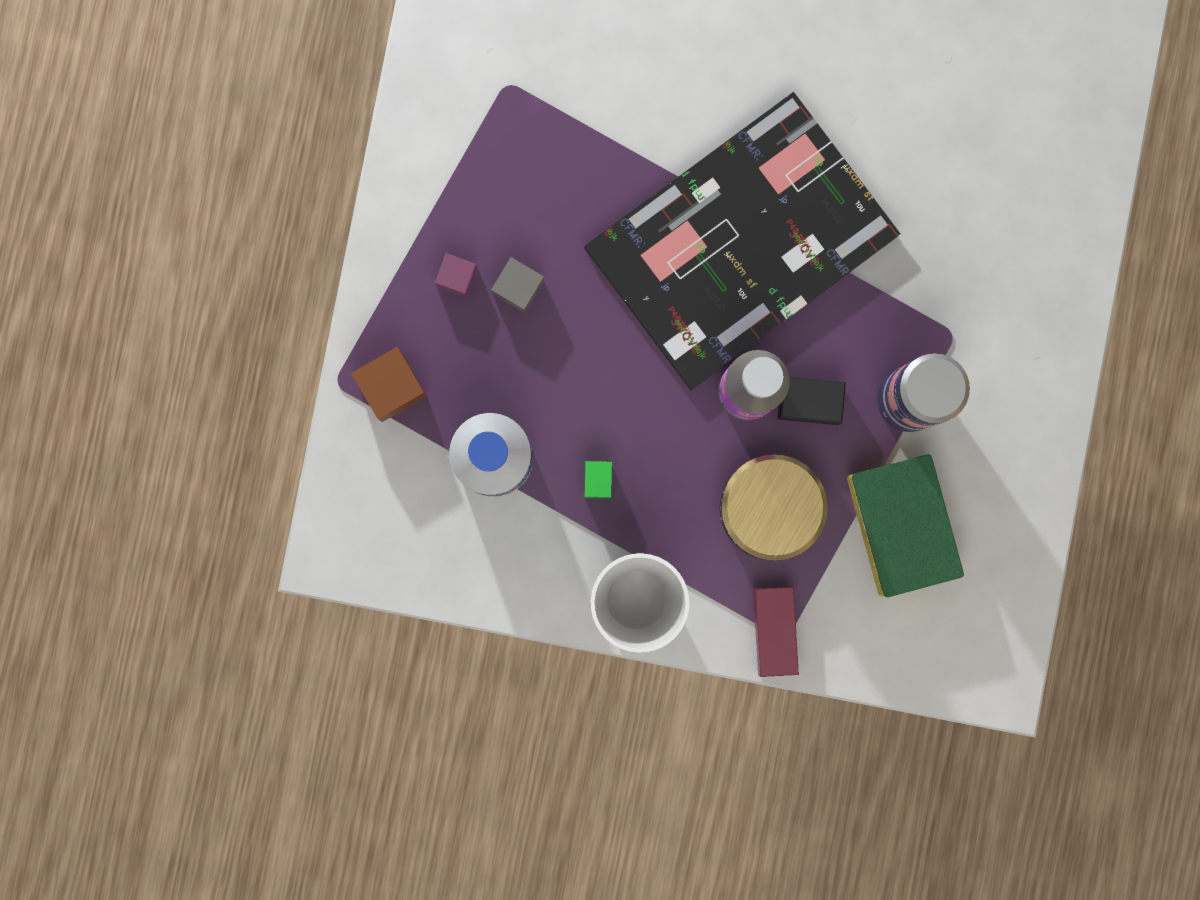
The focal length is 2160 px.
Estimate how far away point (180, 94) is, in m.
2.439
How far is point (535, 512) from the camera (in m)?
1.763
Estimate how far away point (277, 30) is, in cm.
244.4
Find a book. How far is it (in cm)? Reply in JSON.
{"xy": [742, 240], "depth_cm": 175.9}
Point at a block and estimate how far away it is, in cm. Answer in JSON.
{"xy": [517, 285], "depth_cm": 173.8}
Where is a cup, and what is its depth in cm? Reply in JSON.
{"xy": [640, 602], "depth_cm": 175.7}
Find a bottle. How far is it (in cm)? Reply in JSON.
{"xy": [753, 385], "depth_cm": 162.1}
